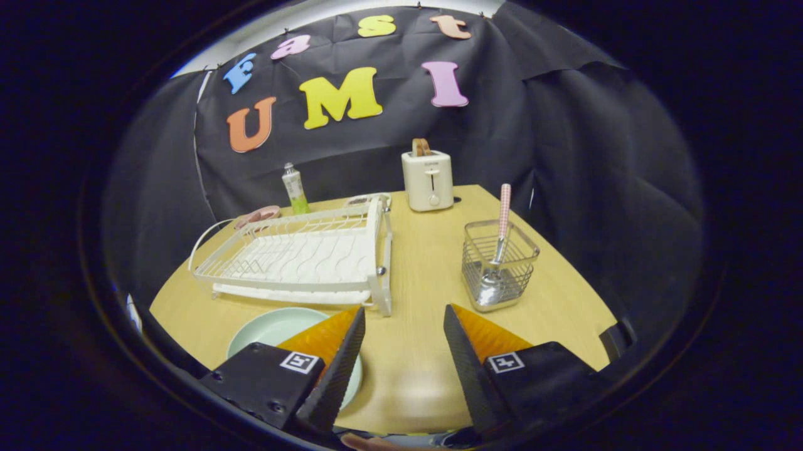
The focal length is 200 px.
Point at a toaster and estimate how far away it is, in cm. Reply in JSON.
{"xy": [427, 180], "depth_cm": 50.1}
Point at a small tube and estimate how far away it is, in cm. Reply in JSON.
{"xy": [295, 188], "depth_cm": 58.1}
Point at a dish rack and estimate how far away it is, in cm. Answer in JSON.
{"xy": [301, 257], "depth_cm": 38.2}
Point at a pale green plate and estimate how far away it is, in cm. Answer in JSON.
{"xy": [275, 328], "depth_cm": 21.5}
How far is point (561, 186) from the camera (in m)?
0.63
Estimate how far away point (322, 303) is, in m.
0.26
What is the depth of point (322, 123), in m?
0.69
